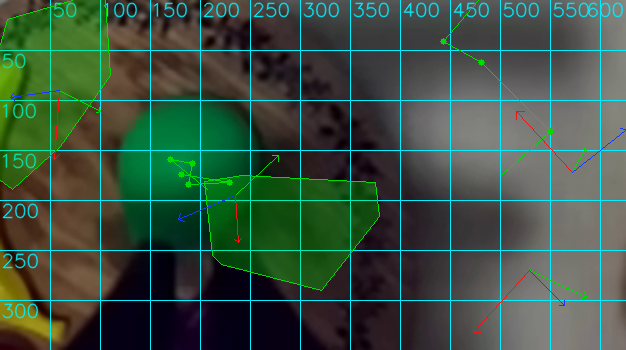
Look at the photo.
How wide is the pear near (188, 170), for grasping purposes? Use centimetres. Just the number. 6.4
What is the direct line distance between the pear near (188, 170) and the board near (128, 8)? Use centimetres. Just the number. 10.8
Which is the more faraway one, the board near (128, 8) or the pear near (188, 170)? board
